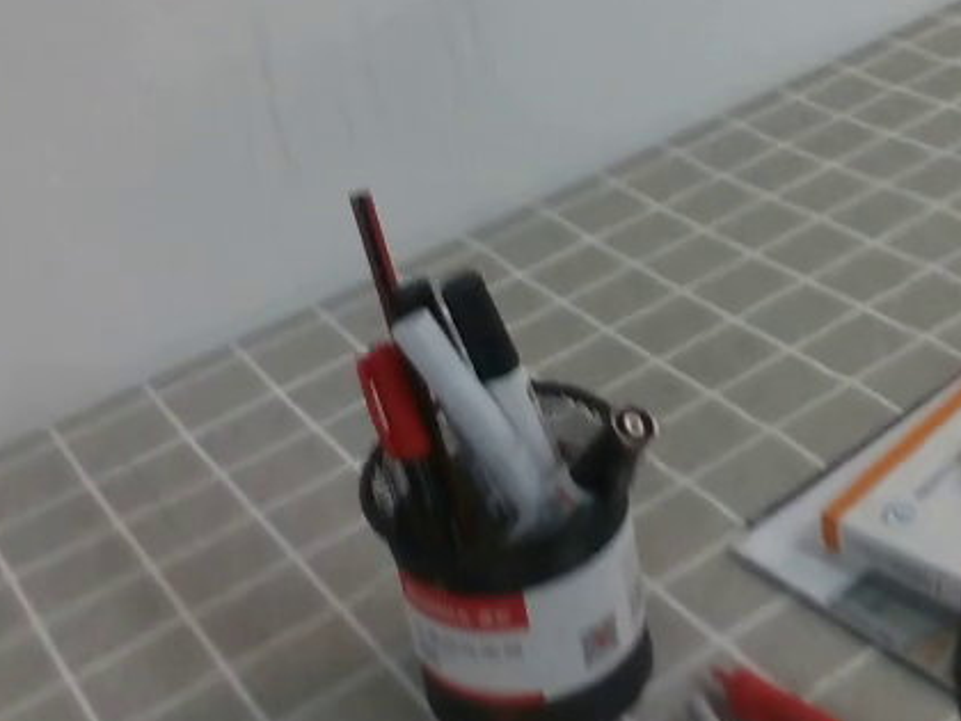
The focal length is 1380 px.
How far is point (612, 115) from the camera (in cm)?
81.8
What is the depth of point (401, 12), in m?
0.711
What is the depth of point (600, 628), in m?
0.452
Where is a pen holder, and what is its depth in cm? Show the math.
Location: (536, 655)
Edge pixels: (405, 607), (640, 571)
Size in pixels = sqrt((640 - 405)^2 + (607 - 571)^2) = 238 px
True size ≈ 7.9 cm
Distance = focal length * true size / size in pixels = 1380 * 7.9 / 238 = 45.8 cm
